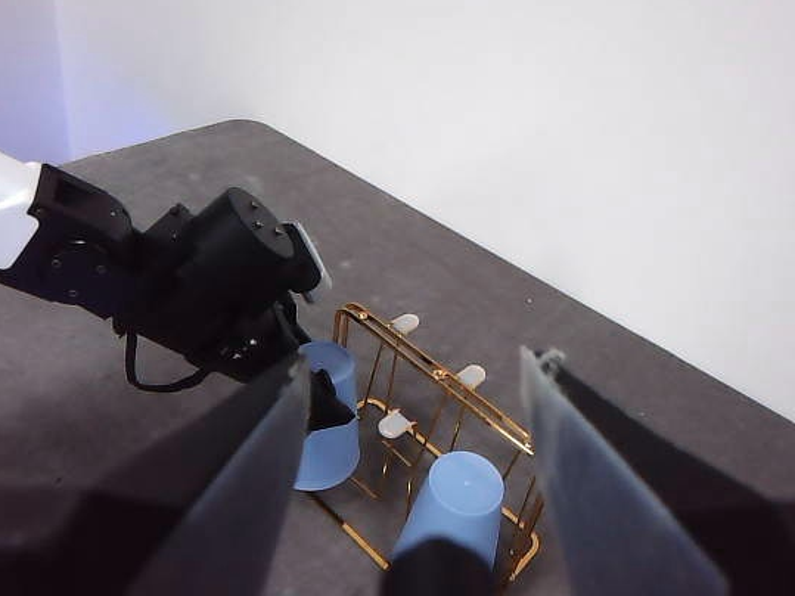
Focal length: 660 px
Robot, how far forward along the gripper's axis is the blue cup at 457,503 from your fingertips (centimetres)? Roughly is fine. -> 25 centimetres ahead.
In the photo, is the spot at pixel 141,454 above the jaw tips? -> No.
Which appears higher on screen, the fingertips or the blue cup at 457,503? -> The fingertips are higher in the 2D image.
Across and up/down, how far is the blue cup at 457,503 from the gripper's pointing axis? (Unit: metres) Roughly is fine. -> The gripper should go 0.02 metres right and 0.27 metres down.
